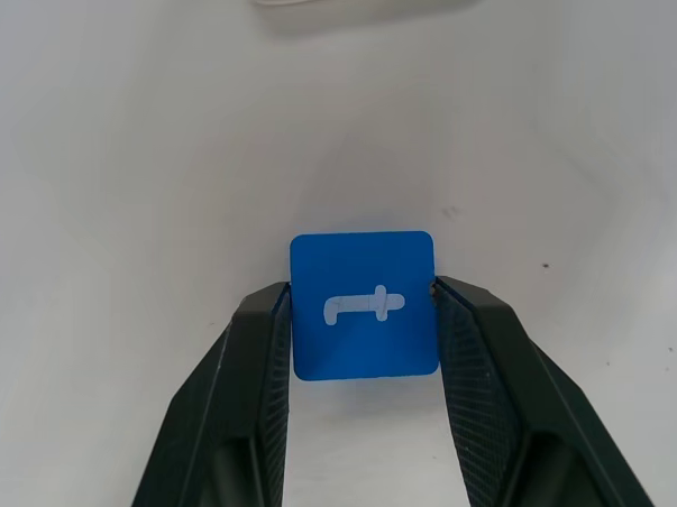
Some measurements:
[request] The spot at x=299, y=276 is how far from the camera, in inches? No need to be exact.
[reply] It's about 4 in away.
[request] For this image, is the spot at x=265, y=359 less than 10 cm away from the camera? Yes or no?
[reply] Yes
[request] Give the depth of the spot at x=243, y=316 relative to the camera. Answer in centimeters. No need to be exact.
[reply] Depth: 8 cm.
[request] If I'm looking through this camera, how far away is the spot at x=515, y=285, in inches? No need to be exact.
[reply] Roughly 4 in.
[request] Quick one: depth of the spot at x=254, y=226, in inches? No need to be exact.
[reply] Approximately 4 in.
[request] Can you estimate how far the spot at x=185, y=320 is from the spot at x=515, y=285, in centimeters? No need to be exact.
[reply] Roughly 8 cm in a straight line.
